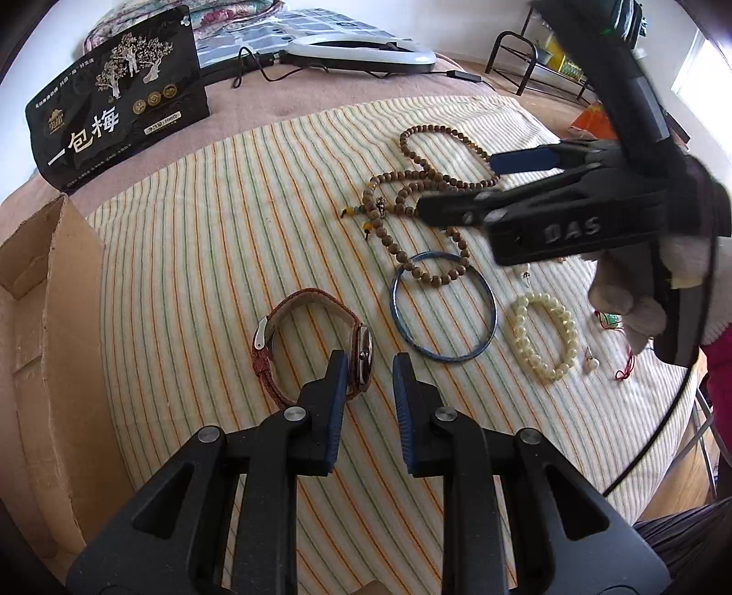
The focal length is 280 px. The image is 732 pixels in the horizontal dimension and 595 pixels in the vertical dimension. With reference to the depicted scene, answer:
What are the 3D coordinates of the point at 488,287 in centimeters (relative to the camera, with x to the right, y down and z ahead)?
(7.8, -0.1, 17.0)

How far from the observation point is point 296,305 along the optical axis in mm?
147

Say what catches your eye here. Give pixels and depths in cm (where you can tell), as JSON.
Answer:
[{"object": "ring light", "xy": [356, 46]}, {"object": "striped cloth", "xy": [219, 256], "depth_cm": 15.8}, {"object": "cardboard box", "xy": [40, 321]}, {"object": "blue bangle", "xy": [442, 307]}, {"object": "black pouch", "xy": [114, 87]}, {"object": "cream bead bracelet", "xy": [544, 339]}]

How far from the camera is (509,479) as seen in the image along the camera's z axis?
2.24 inches

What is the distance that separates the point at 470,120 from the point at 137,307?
36.2 cm

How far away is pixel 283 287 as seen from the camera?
15.4 centimetres

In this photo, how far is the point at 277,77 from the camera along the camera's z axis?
297 mm

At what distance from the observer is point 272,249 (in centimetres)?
16.4

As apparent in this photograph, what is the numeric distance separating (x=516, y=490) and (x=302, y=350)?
11.6 centimetres

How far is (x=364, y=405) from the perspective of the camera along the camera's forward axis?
0.433ft

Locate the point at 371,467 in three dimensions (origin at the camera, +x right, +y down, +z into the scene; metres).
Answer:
(0.002, 0.087, 0.117)

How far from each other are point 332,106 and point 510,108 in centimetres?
27.1

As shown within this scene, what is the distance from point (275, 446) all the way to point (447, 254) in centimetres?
15.0

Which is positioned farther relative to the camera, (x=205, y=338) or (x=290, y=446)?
(x=205, y=338)

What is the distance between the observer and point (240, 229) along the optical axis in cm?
16.8

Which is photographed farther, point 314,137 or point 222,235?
point 314,137

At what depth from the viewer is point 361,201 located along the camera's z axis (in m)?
0.189
